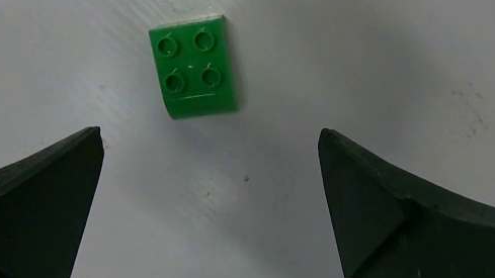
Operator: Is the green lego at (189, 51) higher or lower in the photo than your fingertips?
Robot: Higher.
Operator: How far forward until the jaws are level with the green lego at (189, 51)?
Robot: Approx. 4.0 cm.
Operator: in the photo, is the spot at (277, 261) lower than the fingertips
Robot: Yes.
